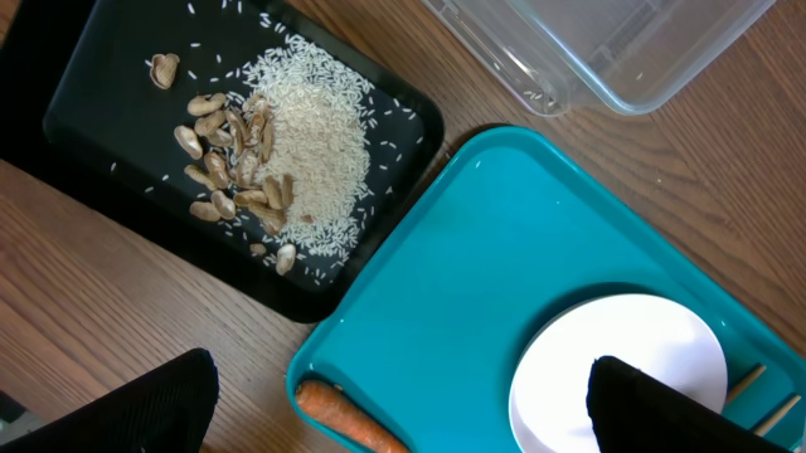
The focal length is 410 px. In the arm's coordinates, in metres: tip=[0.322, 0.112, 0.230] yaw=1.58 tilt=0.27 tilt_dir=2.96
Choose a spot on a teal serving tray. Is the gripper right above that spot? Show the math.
Teal serving tray: pixel (519, 243)
Where the gripper would land: (388, 213)
Error right in the picture ≈ 0.106 m
Error up in the picture ≈ -0.025 m
Picture right, in the arm's axes = (cos(yaw), sin(yaw)) = (cos(1.58), sin(1.58)) = (-0.009, 1.000)
Picture up, in the arm's axes = (-sin(yaw), cos(yaw)) = (-1.000, -0.009)
Move = error right × picture right + error up × picture up = 0.106 × (-0.009, 1.000) + (-0.025) × (-1.000, -0.009) = (0.024, 0.106) m
Target = tip + move = (0.322, 0.112) + (0.024, 0.106) = (0.346, 0.218) m
Distance to move = √(0.024² + 0.106²) = 0.109 m
Lined up (within 0.02 m)? 0.109 ≥ 0.02, so no
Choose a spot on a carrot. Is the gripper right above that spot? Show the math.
Carrot: pixel (323, 403)
Where the gripper would land: (388, 213)
Error right in the picture ≈ -0.053 m
Error up in the picture ≈ -0.155 m
Picture right, in the arm's axes = (cos(yaw), sin(yaw)) = (cos(1.58), sin(1.58)) = (-0.009, 1.000)
Picture up, in the arm's axes = (-sin(yaw), cos(yaw)) = (-1.000, -0.009)
Move = error right × picture right + error up × picture up = -0.053 × (-0.009, 1.000) + (-0.155) × (-1.000, -0.009) = (0.155, -0.052) m
Target = tip + move = (0.322, 0.112) + (0.155, -0.052) = (0.477, 0.060) m
Distance to move = √(0.155² + (-0.052)²) = 0.163 m
Lined up (within 0.02 m)? 0.163 ≥ 0.02, so no
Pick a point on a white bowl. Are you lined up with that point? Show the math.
White bowl: pixel (636, 327)
Where the gripper would land: (388, 213)
Error right in the picture ≈ 0.212 m
Error up in the picture ≈ -0.099 m
Picture right, in the arm's axes = (cos(yaw), sin(yaw)) = (cos(1.58), sin(1.58)) = (-0.009, 1.000)
Picture up, in the arm's axes = (-sin(yaw), cos(yaw)) = (-1.000, -0.009)
Move = error right × picture right + error up × picture up = 0.212 × (-0.009, 1.000) + (-0.099) × (-1.000, -0.009) = (0.097, 0.213) m
Target = tip + move = (0.322, 0.112) + (0.097, 0.213) = (0.419, 0.325) m
Distance to move = √(0.097² + 0.213²) = 0.234 m
Lined up (within 0.02 m)? 0.234 ≥ 0.02, so no
